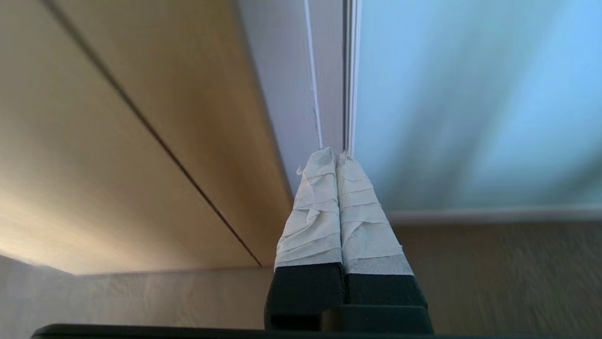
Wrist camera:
Measured from the camera, the closer of the surface at 211,128 and the surface at 195,285 is the surface at 211,128.
Between the surface at 207,306 and the surface at 539,295, the distance is 101 centimetres.
Measured from the camera, the closer of the surface at 32,280 and the surface at 539,295 is the surface at 539,295.
When the surface at 343,78 and the surface at 207,306 are compared by camera distance, the farther is the surface at 207,306.
The surface at 507,254 is at a depth of 97 centimetres.
